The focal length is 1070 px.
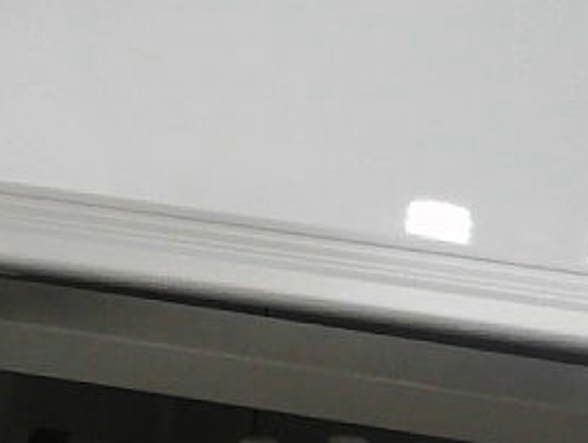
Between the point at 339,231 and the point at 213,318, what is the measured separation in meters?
0.037

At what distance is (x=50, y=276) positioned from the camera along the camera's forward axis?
0.241m

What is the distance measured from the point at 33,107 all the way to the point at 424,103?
0.291 ft

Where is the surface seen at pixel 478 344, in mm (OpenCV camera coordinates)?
(42, 28, 244)

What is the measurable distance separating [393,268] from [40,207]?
3.19 inches

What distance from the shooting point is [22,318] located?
0.257 metres

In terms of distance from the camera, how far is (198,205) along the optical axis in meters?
0.243

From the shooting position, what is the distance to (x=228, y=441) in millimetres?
319

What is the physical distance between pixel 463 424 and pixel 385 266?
0.055 m

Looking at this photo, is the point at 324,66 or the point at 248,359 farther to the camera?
the point at 248,359

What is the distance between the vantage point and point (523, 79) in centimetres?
23.9

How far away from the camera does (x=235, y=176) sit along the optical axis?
242 millimetres

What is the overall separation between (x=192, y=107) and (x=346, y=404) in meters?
0.085

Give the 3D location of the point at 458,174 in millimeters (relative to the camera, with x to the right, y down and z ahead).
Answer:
(37, -11, 240)

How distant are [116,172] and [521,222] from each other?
92 millimetres

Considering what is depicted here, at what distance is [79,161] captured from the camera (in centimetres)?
24.4

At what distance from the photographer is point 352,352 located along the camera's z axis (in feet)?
0.828

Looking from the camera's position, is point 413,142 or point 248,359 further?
point 248,359

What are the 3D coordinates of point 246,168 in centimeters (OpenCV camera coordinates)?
(-1.1, -1.2, 24.2)

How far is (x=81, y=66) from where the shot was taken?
0.244m

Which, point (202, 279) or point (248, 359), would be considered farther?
point (248, 359)
